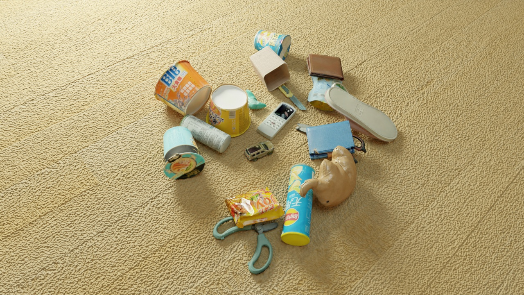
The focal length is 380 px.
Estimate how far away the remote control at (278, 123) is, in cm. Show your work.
Edge pixels: (290, 105), (262, 135)
Physical span parallel to the image plane ~ 12.9 cm
Span in pixels = sqrt((290 - 262)**2 + (135 - 105)**2) = 41 px
Distance from the camera = focal length * physical span / span in pixels = 380 * 12.9 / 41 = 119.6 cm
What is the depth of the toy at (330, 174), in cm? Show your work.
Edge pixels: (345, 148), (302, 196)
Physical span parallel to the image plane ~ 17.3 cm
Span in pixels = sqrt((345 - 302)**2 + (196 - 148)**2) = 64 px
Distance from the camera = focal length * physical span / span in pixels = 380 * 17.3 / 64 = 102.7 cm
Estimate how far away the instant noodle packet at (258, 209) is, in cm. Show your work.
Edge pixels: (231, 215), (279, 203)
Physical span parallel to the image plane ~ 12.8 cm
Span in pixels = sqrt((279 - 231)**2 + (215 - 203)**2) = 49 px
Distance from the camera = focal length * physical span / span in pixels = 380 * 12.8 / 49 = 99.3 cm
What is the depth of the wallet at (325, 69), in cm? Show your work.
Edge pixels: (307, 64), (342, 69)
Physical span parallel to the image plane ~ 12.1 cm
Span in pixels = sqrt((342 - 307)**2 + (69 - 64)**2) = 35 px
Distance from the camera = focal length * physical span / span in pixels = 380 * 12.1 / 35 = 131.4 cm
